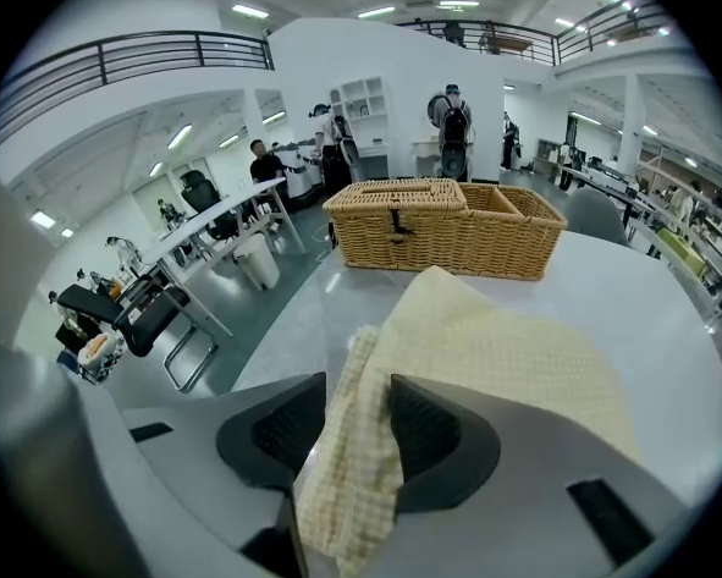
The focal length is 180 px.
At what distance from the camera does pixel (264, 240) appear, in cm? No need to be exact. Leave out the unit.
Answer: 137
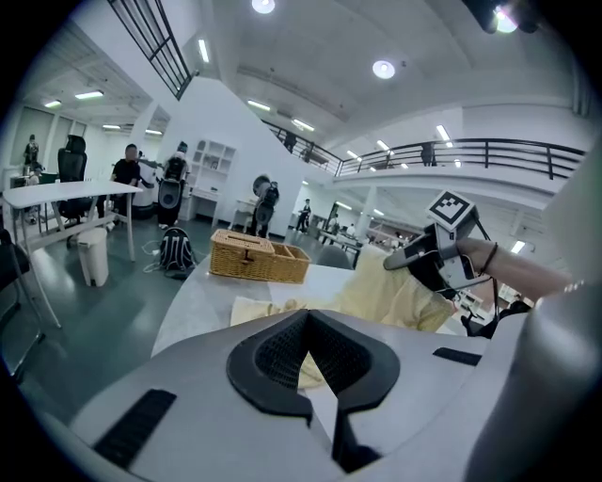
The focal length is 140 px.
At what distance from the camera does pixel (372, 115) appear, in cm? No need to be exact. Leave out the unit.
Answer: 428
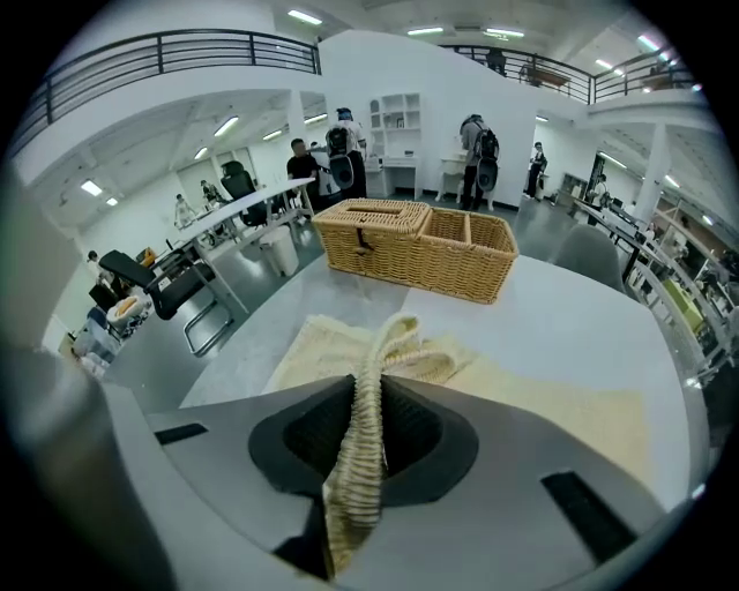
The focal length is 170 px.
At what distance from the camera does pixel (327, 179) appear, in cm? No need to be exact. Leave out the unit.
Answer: 266
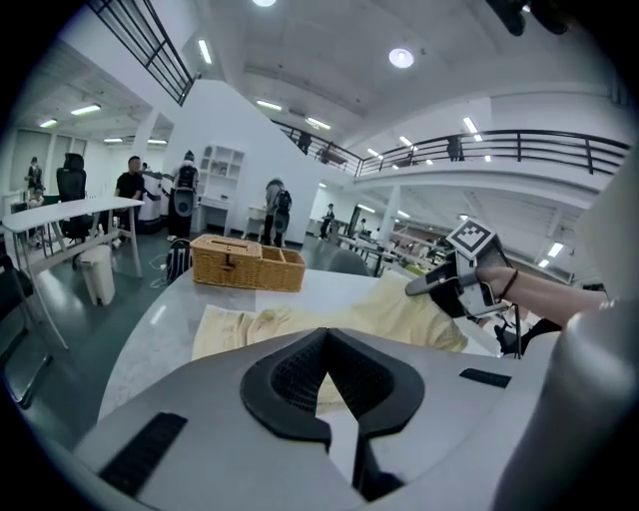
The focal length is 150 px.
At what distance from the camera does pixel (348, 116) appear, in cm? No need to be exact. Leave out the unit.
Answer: 558
